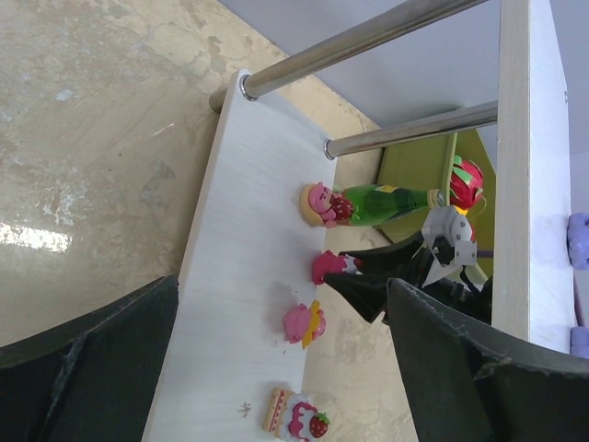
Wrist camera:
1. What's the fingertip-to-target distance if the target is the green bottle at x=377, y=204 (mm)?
438
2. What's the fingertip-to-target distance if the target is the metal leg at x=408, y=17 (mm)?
247
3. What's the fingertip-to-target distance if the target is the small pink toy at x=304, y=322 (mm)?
281
